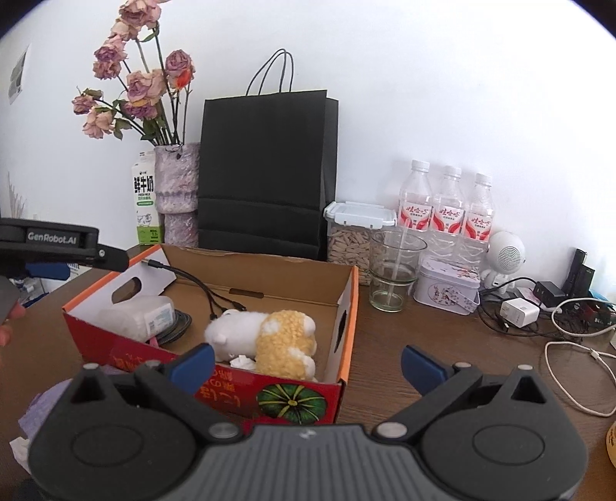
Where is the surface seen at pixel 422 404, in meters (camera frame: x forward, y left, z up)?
(0.065, -0.030, -0.033)

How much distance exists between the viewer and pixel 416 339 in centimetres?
37.2

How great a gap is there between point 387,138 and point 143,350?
523mm

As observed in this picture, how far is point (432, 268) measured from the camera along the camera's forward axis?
43.9 cm

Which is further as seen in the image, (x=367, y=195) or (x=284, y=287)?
(x=367, y=195)

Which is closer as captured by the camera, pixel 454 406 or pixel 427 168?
pixel 454 406

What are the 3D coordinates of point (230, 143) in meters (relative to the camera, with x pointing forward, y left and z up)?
(0.473, 0.146, 0.248)

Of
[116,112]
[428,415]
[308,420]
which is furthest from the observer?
[116,112]

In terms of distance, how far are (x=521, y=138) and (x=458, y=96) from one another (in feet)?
0.50

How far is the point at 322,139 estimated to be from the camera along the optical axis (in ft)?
1.35

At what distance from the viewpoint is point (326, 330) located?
382 mm

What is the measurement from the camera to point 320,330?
380mm

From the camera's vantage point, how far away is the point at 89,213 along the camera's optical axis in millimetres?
836

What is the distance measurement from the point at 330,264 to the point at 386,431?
1.173ft

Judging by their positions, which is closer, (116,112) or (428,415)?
(428,415)

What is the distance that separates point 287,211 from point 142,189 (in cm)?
39.1

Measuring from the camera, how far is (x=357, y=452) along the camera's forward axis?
4.9 cm

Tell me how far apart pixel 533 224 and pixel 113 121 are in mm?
935

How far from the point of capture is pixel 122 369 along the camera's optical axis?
25.7 cm

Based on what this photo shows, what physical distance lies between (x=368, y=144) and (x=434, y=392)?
1.738 ft

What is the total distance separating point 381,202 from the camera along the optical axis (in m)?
0.55

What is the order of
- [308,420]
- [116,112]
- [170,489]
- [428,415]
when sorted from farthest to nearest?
[116,112]
[308,420]
[428,415]
[170,489]

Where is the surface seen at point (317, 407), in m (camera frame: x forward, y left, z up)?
(0.217, -0.007, -0.105)
